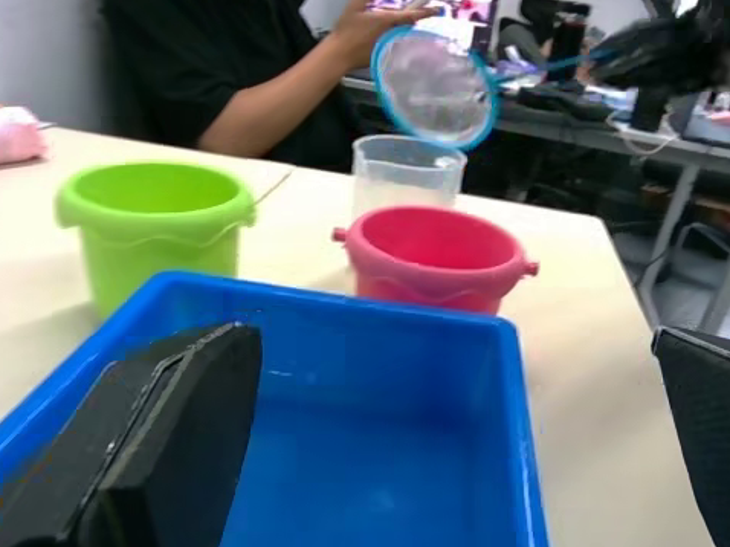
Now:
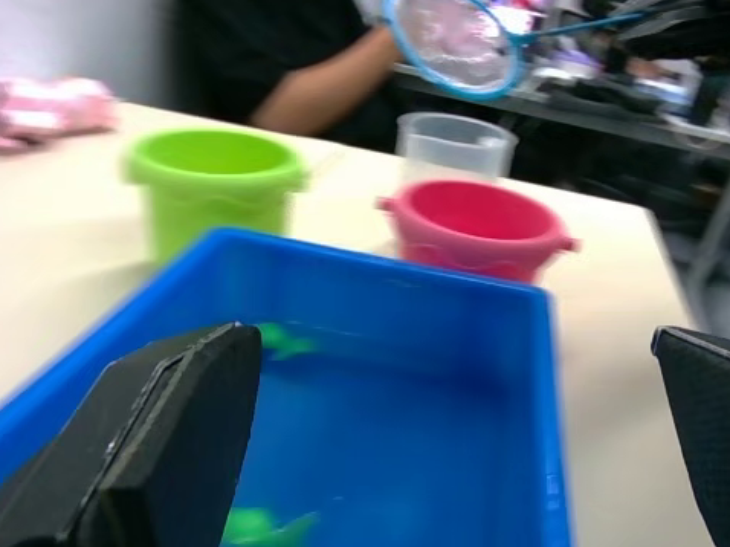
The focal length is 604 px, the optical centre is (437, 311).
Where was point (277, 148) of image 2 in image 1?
[224, 180]
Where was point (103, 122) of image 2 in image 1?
[32, 152]
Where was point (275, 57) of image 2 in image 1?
[217, 76]
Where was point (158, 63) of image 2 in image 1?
[92, 85]
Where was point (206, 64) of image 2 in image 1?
[144, 86]
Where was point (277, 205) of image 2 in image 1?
[225, 241]
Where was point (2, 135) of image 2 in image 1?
out of view
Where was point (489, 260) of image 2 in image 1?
[451, 292]
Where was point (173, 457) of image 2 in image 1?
on the gripper
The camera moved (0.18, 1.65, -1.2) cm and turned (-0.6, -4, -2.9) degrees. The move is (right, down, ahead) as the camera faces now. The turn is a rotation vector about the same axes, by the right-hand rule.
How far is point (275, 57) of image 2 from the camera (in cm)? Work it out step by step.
Match in image 1: (217, 76)
Lens distortion: small
Without the rotation = (217, 76) rotated by (0.6, 4, 2.9) degrees = (275, 64)
Shift in y = 64 - 57 = 7 px, too small to triangulate
Depth by eye ≈ 89.7 cm
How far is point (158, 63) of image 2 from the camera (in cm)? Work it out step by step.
Match in image 1: (92, 85)
Lens distortion: small
Without the rotation = (92, 85) rotated by (0.6, 4, 2.9) degrees = (156, 70)
Shift in y = 70 - 63 = 7 px, too small to triangulate
Depth by eye ≈ 92.0 cm
